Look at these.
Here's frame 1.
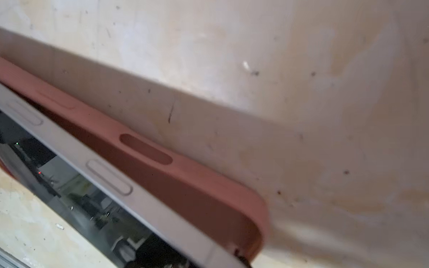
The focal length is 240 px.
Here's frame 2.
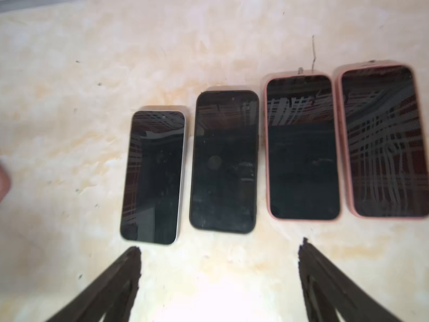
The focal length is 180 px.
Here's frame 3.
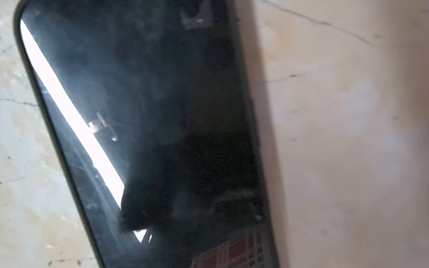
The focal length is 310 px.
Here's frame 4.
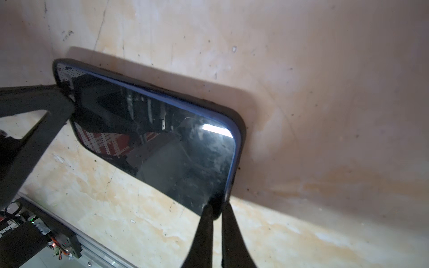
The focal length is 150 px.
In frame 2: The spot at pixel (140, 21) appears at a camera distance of 26 cm.
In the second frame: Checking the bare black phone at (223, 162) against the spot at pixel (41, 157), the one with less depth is the bare black phone at (223, 162).
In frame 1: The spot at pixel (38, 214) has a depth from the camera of 16 cm.
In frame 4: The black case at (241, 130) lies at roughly 8 cm from the camera.
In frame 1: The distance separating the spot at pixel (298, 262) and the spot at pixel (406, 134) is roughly 6 cm.
